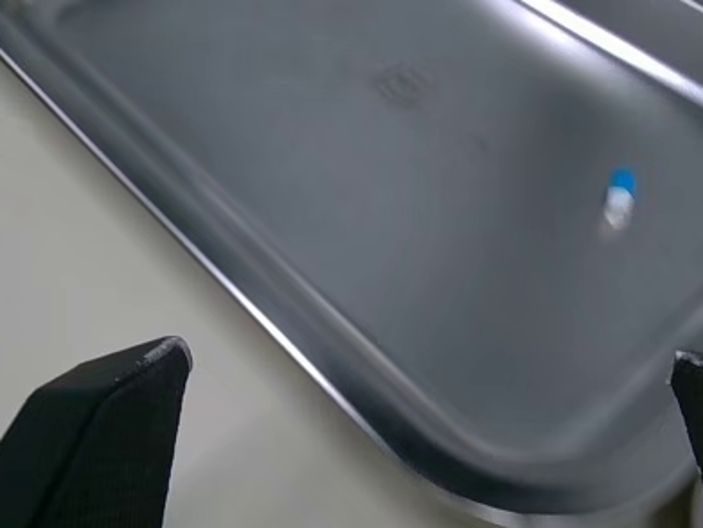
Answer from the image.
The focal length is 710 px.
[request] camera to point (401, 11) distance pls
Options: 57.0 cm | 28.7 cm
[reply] 28.7 cm
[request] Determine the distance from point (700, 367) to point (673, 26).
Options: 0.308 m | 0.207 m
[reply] 0.207 m
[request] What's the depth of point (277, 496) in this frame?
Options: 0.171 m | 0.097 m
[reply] 0.171 m
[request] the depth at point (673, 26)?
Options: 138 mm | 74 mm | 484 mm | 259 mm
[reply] 259 mm
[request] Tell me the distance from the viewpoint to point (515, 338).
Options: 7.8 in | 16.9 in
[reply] 7.8 in
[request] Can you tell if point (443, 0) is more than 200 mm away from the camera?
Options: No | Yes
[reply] Yes
